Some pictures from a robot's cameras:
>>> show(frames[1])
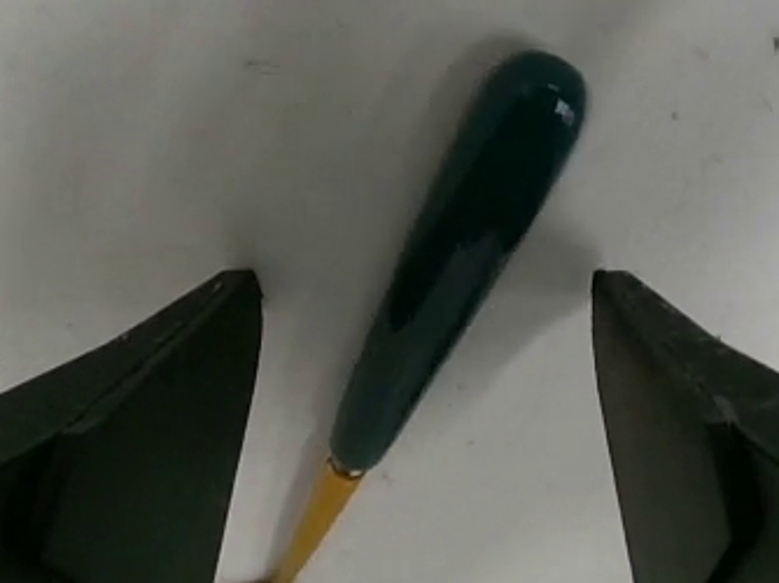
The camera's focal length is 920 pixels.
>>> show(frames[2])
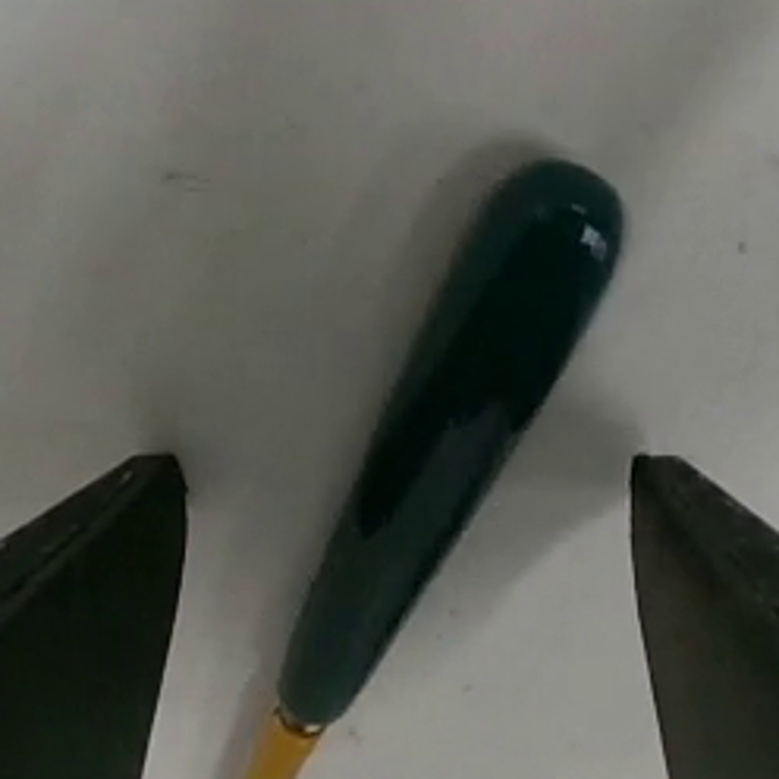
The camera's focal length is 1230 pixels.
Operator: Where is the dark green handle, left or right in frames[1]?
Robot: right
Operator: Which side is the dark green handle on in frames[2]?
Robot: right
